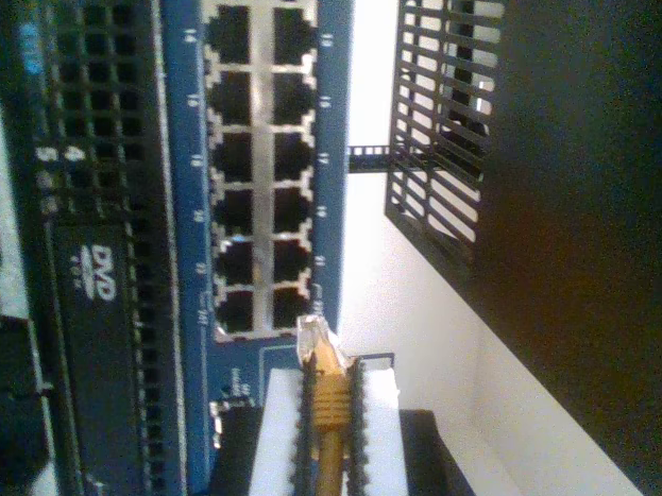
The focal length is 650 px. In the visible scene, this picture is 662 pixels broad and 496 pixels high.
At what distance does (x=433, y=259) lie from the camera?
52.8cm

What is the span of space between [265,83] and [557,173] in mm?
232

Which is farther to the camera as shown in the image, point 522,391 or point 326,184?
point 522,391

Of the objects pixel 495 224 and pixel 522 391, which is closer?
pixel 495 224

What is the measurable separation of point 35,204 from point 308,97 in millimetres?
65

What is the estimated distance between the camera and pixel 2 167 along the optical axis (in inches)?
5.22

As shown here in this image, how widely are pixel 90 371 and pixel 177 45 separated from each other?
0.256 ft

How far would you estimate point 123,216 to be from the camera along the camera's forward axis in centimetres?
14.4

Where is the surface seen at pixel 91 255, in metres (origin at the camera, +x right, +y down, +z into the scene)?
(-0.053, 0.002, 0.144)

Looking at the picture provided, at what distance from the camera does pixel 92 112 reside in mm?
134

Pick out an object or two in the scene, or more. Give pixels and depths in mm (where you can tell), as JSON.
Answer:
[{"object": "cable", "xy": [328, 398]}, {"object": "blue switch", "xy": [188, 183], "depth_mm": 153}]

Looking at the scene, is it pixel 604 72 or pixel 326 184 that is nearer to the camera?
pixel 326 184

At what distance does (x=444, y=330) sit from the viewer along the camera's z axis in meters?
4.15

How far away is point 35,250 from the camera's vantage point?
141 millimetres

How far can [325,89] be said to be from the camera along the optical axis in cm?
15.5

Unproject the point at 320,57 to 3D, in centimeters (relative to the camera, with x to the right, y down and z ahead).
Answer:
(-0.2, -4.4, 15.1)

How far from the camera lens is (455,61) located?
46.2 centimetres
